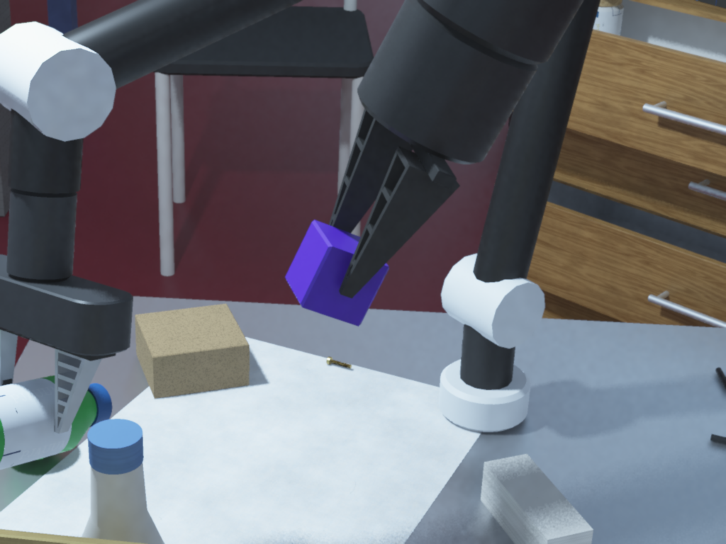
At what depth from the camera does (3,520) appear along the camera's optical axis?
1.05 metres

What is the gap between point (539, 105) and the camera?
1.09 meters

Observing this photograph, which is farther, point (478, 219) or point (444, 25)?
point (478, 219)

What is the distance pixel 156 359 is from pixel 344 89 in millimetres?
1900

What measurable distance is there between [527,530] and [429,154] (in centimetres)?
50.0

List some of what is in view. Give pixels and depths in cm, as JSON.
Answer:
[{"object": "cube", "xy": [328, 273], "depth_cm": 63.6}, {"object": "box", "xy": [191, 350], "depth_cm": 120.8}]

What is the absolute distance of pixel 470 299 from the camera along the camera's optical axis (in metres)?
1.15

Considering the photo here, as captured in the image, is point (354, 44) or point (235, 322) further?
point (354, 44)

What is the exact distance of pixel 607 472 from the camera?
44.84 inches

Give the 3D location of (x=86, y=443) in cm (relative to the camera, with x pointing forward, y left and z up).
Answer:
(114.6, 23.3, -14.5)

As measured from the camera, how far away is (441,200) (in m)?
0.61

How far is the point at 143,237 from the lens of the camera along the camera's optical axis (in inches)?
116.02

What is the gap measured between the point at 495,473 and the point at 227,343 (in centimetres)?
29.0

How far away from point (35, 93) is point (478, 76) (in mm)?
361

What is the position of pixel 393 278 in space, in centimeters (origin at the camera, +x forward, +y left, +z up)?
(281.7, -6.4, -1.3)

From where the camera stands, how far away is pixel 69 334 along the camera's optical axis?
2.821ft

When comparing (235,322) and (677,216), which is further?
(677,216)

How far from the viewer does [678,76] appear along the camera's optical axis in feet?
5.63
